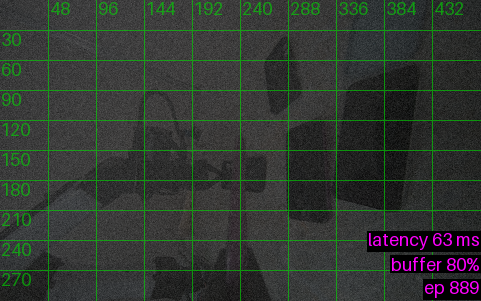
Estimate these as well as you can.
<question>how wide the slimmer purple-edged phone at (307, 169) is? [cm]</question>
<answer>Around 7 cm, I'd say.</answer>
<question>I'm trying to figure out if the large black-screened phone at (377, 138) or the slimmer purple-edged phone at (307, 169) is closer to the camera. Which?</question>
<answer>Going with the large black-screened phone.</answer>
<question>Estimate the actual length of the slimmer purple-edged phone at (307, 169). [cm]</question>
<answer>That's around 15 cm.</answer>
